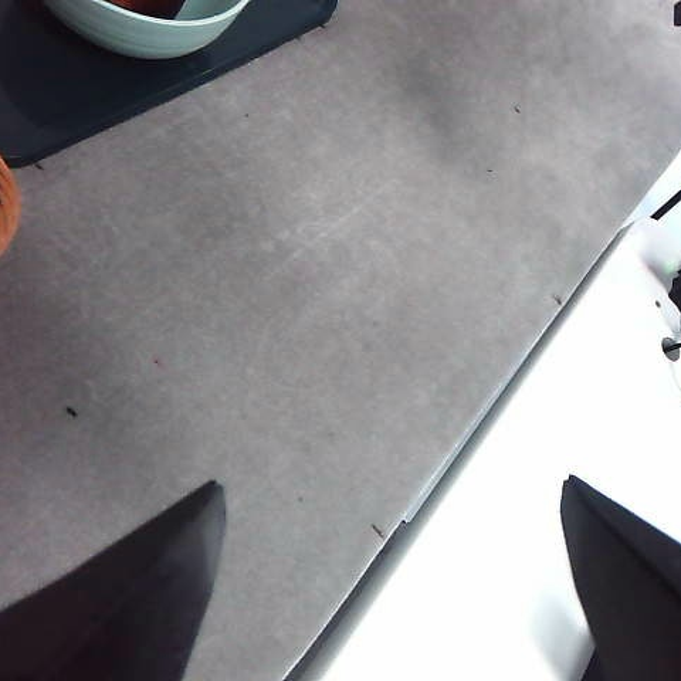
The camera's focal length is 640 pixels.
the green bowl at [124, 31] distance from lens	306 mm
the dark tray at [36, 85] distance from lens	321 mm
the green bowl L/R of the jaws	left
the dark tray offset left or right of the jaws	left: 179 mm
gripper-frame vertical shift to the dark tray	up: 78 mm
